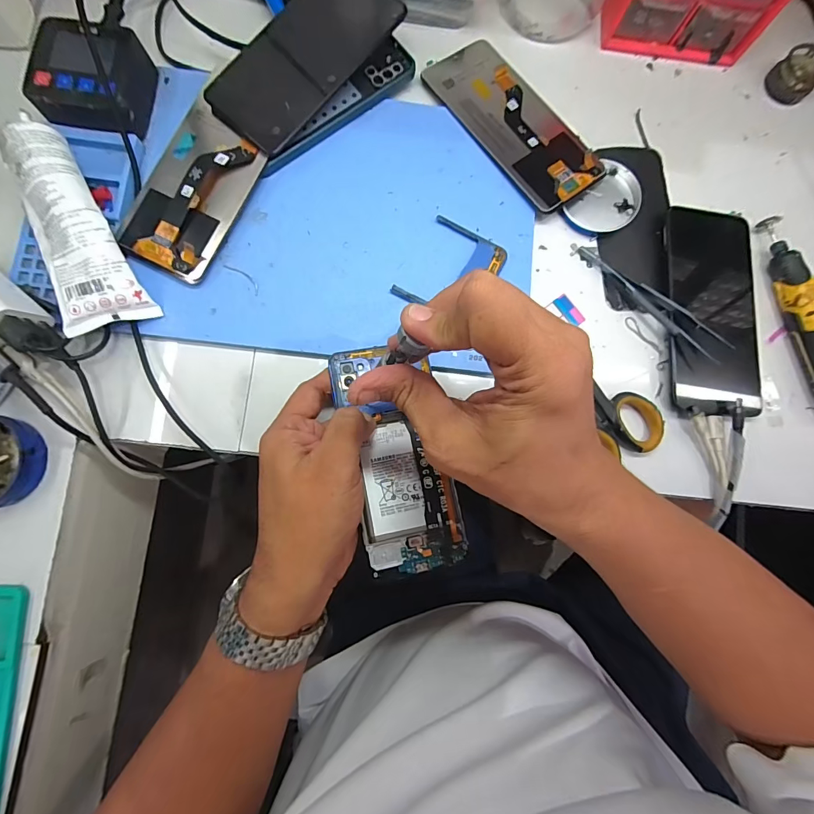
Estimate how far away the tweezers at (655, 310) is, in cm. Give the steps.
Opposite edges: (573, 250), (718, 361)
Real size parallel to the image plane ~ 14.4 cm
Apparent size = sqrt((718 - 573)**2 + (361 - 250)**2) = 183 px
Focal length ~ 400 px
Depth = focal length * real size / apparent size = 400 * 14.4 / 183 = 31.5 cm
